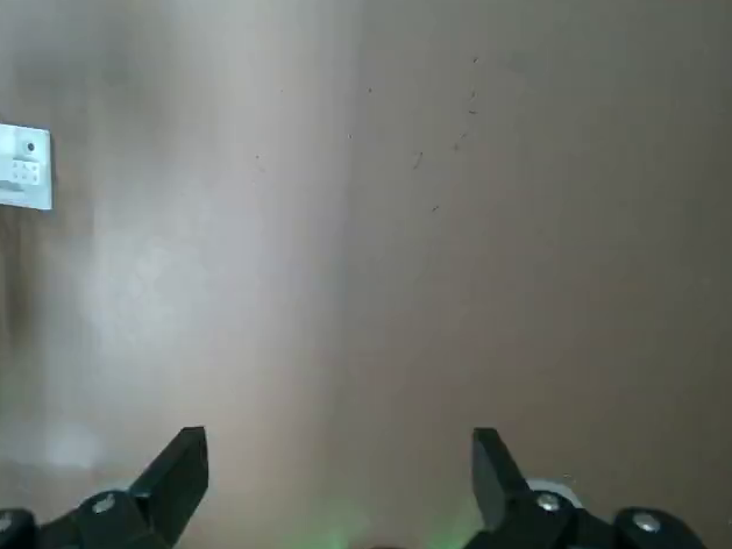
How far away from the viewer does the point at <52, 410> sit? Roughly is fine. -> ~64 cm
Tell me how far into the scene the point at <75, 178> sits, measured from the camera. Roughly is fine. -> ~57 cm
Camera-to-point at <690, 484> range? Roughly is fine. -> ~60 cm
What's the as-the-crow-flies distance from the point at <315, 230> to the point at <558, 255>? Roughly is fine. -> ~30 cm
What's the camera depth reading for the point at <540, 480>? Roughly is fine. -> ~61 cm
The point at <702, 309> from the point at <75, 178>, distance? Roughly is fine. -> ~80 cm
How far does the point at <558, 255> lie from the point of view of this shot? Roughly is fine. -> ~55 cm
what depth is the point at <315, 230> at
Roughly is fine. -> ~56 cm
